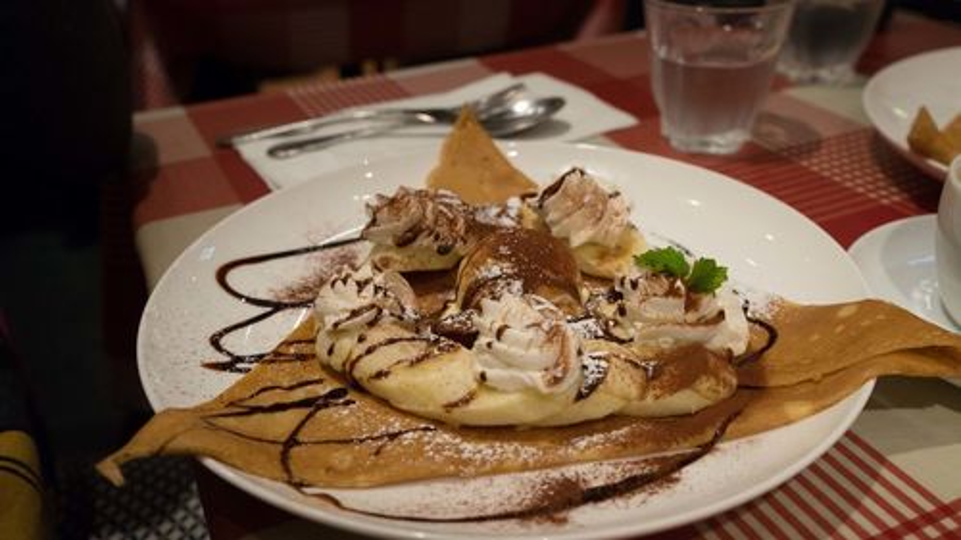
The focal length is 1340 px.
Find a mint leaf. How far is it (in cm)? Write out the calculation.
Position in the image: (683, 270)
Edge pixels: (635, 256), (723, 281)
Size in the image = sqrt((723 - 635)^2 + (281 - 256)^2) = 91 px
Physical size ≈ 3.3 cm
Distance from the camera = focal length * physical size / size in the image = 1340 * 3.3 / 91 = 48.6 cm
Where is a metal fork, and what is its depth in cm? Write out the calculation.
Position in the image: (379, 114)
Edge pixels: (218, 141), (525, 91)
Size in the image = sqrt((525 - 218)^2 + (141 - 91)^2) = 311 px
Physical size ≈ 16.8 cm
Distance from the camera = focal length * physical size / size in the image = 1340 * 16.8 / 311 = 72.4 cm
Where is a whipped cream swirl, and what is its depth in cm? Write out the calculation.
Position in the image: (677, 314)
Edge pixels: (617, 302), (748, 329)
Size in the image = sqrt((748 - 617)^2 + (329 - 302)^2) = 134 px
Physical size ≈ 4.8 cm
Distance from the camera = focal length * physical size / size in the image = 1340 * 4.8 / 134 = 48.0 cm
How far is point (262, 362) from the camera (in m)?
0.487
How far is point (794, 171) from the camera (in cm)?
66.7
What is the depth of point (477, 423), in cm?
45.7
